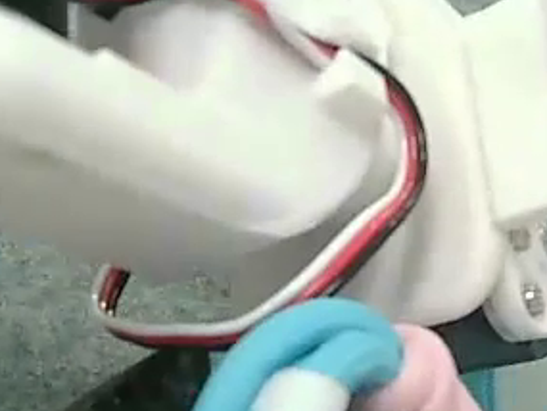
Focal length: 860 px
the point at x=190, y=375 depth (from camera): 12.8 cm
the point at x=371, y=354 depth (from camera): 11.2 cm
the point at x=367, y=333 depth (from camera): 11.4 cm
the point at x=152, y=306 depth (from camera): 27.9 cm
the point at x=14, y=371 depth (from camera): 26.4 cm
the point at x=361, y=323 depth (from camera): 11.5 cm
